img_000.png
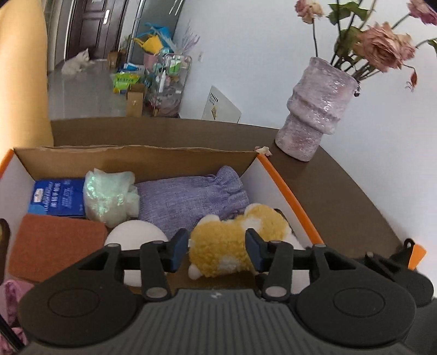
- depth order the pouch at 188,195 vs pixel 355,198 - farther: Pixel 355,198.
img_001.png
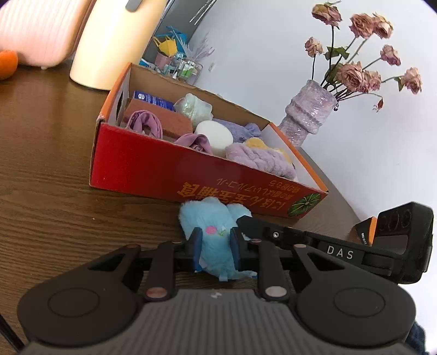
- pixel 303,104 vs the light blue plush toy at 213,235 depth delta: 42.9cm.
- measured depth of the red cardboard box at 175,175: 18.2cm.
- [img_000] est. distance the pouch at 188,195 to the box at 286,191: 11.5cm.
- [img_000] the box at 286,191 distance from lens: 23.5cm.
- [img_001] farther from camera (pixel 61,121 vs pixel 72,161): Pixel 61,121.
